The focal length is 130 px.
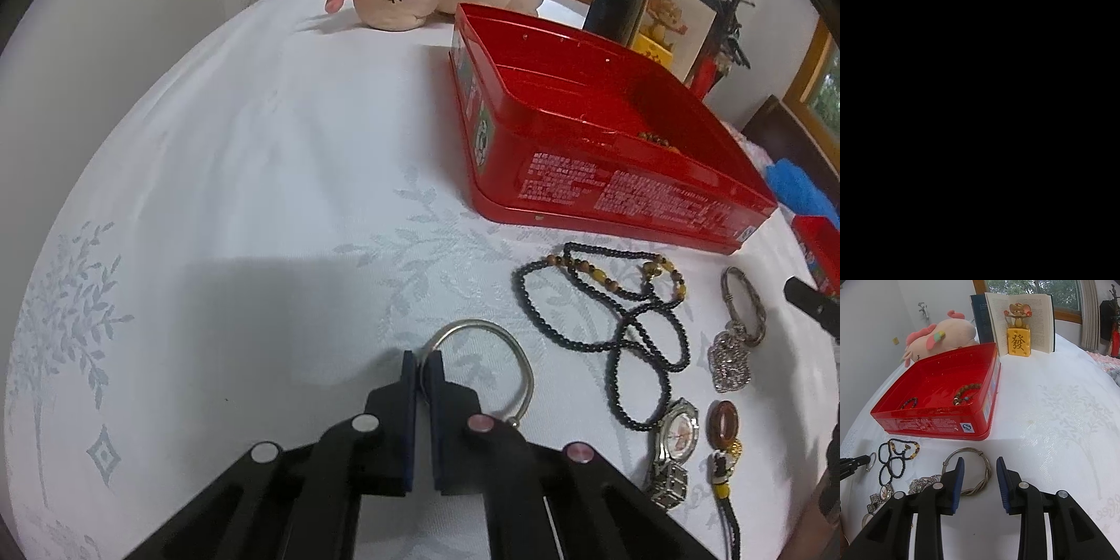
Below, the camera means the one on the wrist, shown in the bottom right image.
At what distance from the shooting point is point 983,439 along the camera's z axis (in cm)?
18.5

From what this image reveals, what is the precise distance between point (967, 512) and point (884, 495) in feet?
0.47

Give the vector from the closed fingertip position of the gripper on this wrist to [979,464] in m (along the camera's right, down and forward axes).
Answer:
(-0.001, 0.014, 0.036)

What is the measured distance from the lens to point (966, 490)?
0.14 m

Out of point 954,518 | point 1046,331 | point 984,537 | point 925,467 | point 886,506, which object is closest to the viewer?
point 886,506

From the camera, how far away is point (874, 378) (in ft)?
3.19

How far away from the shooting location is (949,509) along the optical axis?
62 mm

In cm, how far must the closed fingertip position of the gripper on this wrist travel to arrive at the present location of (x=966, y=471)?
4.4

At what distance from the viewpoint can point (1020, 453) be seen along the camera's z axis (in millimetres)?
159

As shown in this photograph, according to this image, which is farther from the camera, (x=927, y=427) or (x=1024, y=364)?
(x=1024, y=364)

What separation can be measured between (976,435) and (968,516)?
10.6 cm

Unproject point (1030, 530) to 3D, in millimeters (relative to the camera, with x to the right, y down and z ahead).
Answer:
(23, 49, 40)

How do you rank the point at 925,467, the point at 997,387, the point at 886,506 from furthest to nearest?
the point at 997,387 > the point at 925,467 > the point at 886,506

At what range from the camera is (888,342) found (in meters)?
1.05

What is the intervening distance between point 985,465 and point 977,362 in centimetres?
27.0

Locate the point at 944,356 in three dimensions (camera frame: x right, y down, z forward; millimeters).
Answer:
(-97, -177, 328)

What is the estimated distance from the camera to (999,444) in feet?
0.58

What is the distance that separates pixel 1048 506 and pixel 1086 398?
0.23m

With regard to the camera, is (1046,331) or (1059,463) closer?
(1059,463)

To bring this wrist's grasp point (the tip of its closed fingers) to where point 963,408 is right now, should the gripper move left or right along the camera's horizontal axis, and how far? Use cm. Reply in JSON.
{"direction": "left", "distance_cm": 1.9}

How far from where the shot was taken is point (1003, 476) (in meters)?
0.09

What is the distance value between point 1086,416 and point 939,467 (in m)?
0.24

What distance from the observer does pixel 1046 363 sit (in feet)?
0.99

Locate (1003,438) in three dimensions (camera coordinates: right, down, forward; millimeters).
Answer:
(33, 25, 181)

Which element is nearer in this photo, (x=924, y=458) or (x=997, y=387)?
(x=924, y=458)

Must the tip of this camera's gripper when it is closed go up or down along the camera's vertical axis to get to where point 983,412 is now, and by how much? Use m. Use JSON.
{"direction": "up", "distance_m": 0.052}
